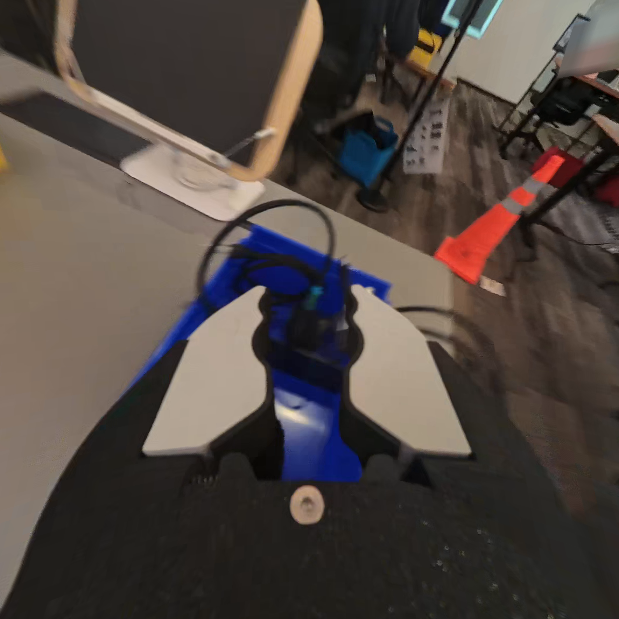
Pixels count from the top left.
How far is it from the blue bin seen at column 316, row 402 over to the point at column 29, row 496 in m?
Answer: 0.29m.
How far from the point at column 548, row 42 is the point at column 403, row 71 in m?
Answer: 2.63m.
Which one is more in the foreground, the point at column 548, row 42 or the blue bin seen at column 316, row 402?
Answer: The blue bin seen at column 316, row 402.
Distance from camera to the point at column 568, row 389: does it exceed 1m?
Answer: Yes.
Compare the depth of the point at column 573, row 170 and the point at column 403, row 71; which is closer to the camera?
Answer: The point at column 573, row 170.
